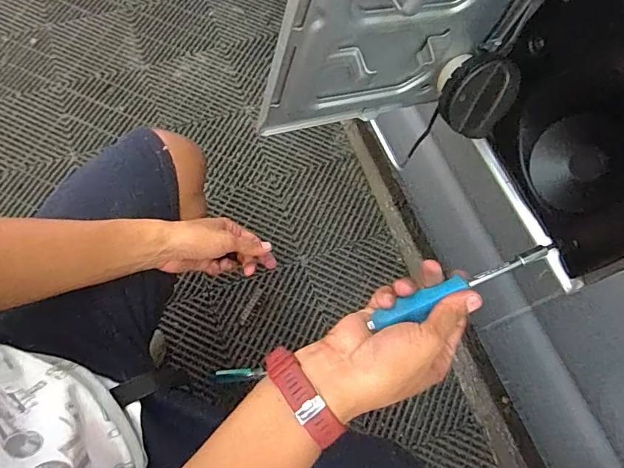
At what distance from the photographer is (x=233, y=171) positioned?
0.976 m

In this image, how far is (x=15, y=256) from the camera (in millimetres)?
406

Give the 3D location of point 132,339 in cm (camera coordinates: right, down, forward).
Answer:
(-22.5, 13.2, 54.7)

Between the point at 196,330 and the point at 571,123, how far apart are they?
2.375 feet

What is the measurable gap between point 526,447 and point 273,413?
2.253ft

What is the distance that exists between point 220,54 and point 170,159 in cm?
64.8

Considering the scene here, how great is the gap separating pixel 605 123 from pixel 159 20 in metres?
1.122

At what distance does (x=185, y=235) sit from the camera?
510mm

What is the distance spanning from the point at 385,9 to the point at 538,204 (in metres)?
0.227

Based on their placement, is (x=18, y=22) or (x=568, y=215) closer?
(x=568, y=215)

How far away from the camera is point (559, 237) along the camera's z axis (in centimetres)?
37.0

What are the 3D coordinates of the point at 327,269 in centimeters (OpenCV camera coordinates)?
(3.3, 7.5, 90.0)

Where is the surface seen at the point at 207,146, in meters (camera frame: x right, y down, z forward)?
(-0.237, -0.200, 0.990)

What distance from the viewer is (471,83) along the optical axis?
32.8cm

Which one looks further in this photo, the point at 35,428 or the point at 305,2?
the point at 35,428

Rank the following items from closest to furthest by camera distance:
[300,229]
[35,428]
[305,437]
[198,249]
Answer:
[305,437] → [35,428] → [198,249] → [300,229]

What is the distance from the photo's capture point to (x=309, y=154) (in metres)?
1.004

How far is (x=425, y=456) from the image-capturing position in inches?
30.45

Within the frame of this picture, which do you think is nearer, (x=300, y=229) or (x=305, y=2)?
(x=305, y=2)

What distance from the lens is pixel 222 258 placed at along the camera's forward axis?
1.857 ft

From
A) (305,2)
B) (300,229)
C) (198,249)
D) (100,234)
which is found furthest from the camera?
(300,229)

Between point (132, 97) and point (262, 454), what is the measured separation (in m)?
0.976

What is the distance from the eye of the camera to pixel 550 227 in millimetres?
381
